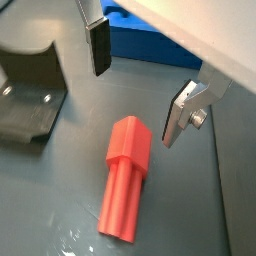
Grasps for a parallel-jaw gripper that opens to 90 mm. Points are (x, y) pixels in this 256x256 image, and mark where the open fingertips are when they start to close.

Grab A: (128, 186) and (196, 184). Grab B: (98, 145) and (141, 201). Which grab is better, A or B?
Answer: B

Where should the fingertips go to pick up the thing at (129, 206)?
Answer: [[98, 178], [161, 153]]

